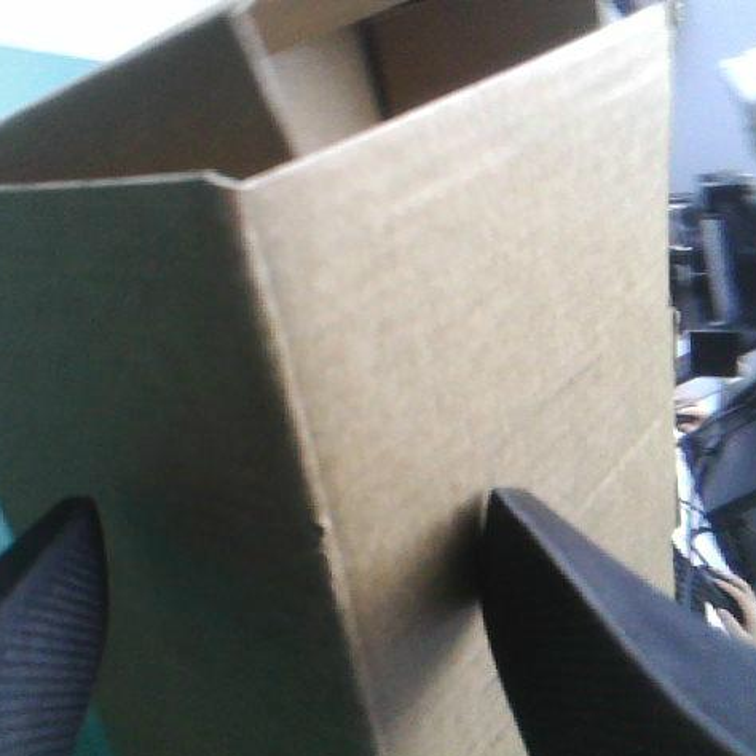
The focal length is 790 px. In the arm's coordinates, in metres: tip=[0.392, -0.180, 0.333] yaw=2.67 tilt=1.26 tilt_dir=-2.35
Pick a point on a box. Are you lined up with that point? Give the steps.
Box: pixel (452, 286)
Where the gripper would land if lowered vertically: (297, 550)
Gap right in the picture: about -0.007 m (measured parallel to the ground, though from here the point appears right of the landing spot)
Gap up in the picture: about 0.019 m
Picture right, in the arm's axes = (cos(yaw), sin(yaw)) = (cos(2.67), sin(2.67)) = (-0.891, 0.454)
Picture up, in the arm's axes = (-sin(yaw), cos(yaw)) = (-0.454, -0.891)
Move = gap right * picture right + gap up * picture up = -0.007 * (-0.891, 0.454) + 0.019 * (-0.454, -0.891) = (-0.002, -0.020) m
Target = tip + move = (0.392, -0.180) + (-0.002, -0.020) = (0.390, -0.200) m
Length of the move = sqrt((-0.002)^2 + (-0.020)^2) = 0.02010 m
Lined up (within 0.02 m)? 0.02010 >= 0.02, so no
